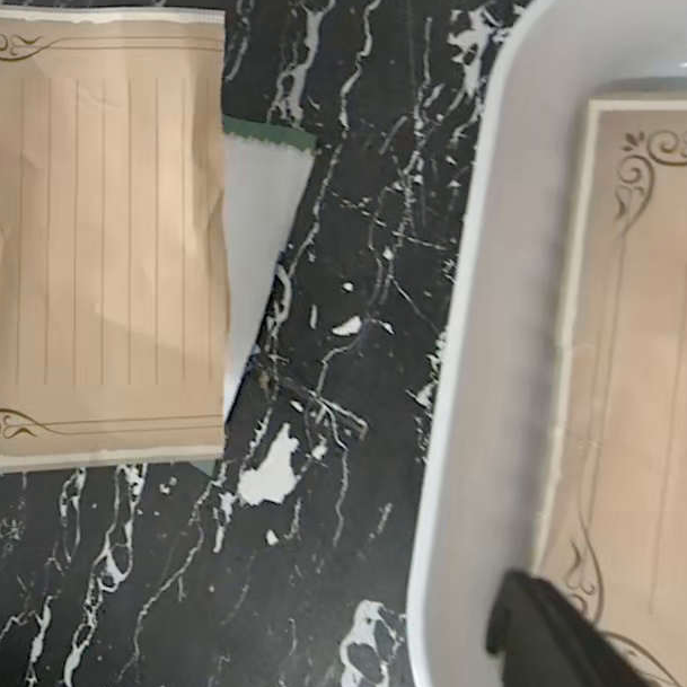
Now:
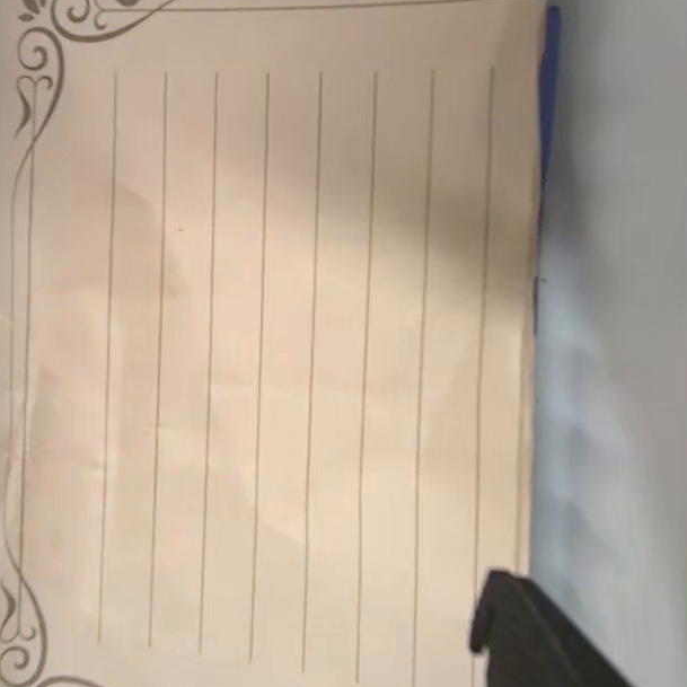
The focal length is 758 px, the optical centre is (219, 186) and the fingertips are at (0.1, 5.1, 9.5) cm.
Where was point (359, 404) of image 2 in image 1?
out of view
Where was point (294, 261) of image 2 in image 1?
out of view
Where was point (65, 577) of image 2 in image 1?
[623, 551]
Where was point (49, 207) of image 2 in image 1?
[635, 274]
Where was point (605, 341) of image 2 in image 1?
out of view
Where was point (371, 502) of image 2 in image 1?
out of view
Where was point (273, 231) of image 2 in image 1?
out of view
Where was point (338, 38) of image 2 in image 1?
out of view
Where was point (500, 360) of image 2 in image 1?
out of view
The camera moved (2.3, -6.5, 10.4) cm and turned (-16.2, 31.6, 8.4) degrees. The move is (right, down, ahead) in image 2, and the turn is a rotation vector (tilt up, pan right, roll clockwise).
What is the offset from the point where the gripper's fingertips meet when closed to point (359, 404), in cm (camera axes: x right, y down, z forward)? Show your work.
In image 1: out of view, so can't triangulate
Depth by eye ≈ 16.6 cm
Right of the camera ≈ 3.1 cm
Down from the camera ≈ 4.5 cm
From the fingertips = (right, down, depth) - fingertips = (3.1, 4.5, 16.6) - (0.1, 5.1, 9.5) = (3.0, -0.6, 7.1) cm
Between the fingers? no
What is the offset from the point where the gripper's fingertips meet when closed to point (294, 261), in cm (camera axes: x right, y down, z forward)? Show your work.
In image 1: out of view, so can't triangulate
Depth by eye ≈ 16.9 cm
Right of the camera = (x - centre x) * depth / focal length = (294 - 219) * 16.9 / 758 = 1.7 cm
Down from the camera = (y - centre y) * depth / focal length = (261 - 186) * 16.9 / 758 = 1.7 cm
From the fingertips = (right, down, depth) - fingertips = (1.7, 1.7, 16.9) - (0.1, 5.1, 9.5) = (1.6, -3.4, 7.4) cm
Between the fingers? no
